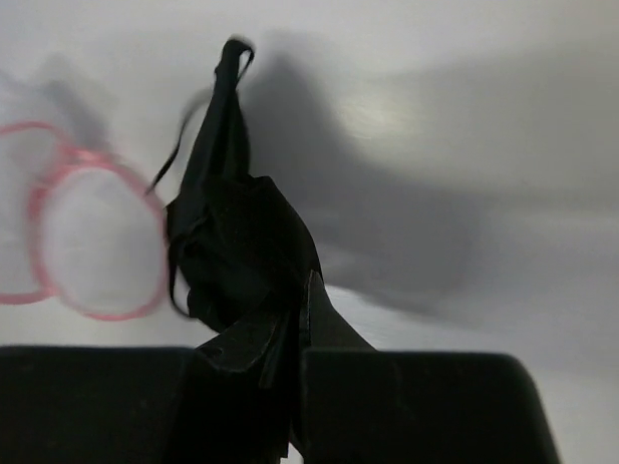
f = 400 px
Quick one: depth of point x=147, y=228?
0.387 m.
Which is nearer to us in this shot, point x=112, y=118 or point x=287, y=77?
Point x=287, y=77.
Estimate how far from the lens point x=348, y=330 is.
0.089 m.
Is point x=25, y=37 in front of point x=600, y=252, as seen from the camera? Write 1 for yes and 0 for no.
0
Point x=28, y=66: less than 0.3 m from camera? Write 1 for yes and 0 for no.
0
What is the Euclidean distance between point x=147, y=228 and point x=112, y=118?
0.112 m.
